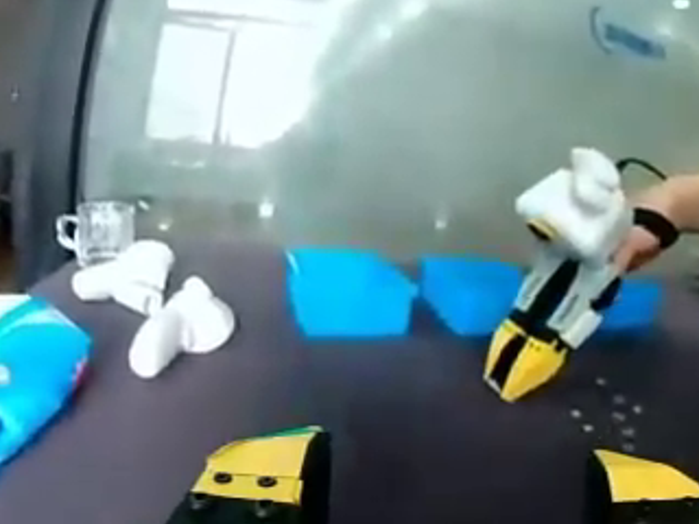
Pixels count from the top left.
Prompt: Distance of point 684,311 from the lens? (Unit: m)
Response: 0.630 meters

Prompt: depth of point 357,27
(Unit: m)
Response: 0.715 meters

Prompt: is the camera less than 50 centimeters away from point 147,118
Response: No

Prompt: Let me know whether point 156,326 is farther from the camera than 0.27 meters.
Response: Yes

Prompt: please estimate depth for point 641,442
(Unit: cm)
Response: 27.9 centimeters

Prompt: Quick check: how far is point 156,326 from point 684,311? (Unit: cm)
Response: 76.8 centimeters

